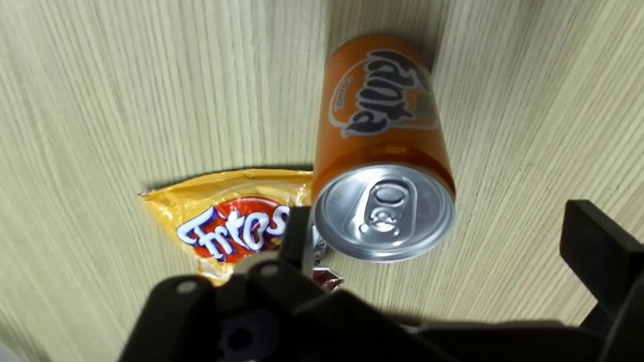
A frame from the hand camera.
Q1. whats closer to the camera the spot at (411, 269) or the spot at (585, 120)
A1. the spot at (585, 120)

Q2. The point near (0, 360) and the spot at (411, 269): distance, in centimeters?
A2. ~39.2 centimetres

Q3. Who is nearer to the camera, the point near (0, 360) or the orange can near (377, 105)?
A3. the orange can

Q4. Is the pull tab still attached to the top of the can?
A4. Yes, it is

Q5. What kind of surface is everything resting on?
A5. A light, wood-grain surface

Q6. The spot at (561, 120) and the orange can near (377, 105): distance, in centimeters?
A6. ~13.8 centimetres

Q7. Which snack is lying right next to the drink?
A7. The Fritos bag

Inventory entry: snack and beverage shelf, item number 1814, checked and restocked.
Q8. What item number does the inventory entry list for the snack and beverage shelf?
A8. 1814

